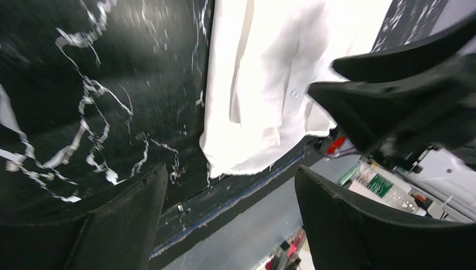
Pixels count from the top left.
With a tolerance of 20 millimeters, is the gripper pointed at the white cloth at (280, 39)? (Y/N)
N

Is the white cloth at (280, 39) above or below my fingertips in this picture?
above

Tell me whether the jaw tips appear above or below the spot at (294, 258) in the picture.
above

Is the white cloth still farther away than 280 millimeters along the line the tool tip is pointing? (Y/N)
N

